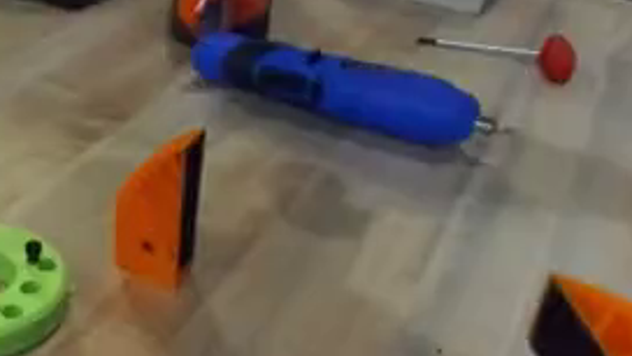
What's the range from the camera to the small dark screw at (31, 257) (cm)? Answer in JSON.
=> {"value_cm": 40.3}
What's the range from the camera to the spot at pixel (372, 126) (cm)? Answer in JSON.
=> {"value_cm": 61.0}
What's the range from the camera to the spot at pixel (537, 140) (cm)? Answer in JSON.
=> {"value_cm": 65.0}
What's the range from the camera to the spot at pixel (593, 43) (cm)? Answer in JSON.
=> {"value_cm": 82.7}
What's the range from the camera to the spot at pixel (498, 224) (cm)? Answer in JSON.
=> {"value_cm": 54.4}
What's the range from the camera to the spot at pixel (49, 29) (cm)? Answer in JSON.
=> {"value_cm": 70.0}
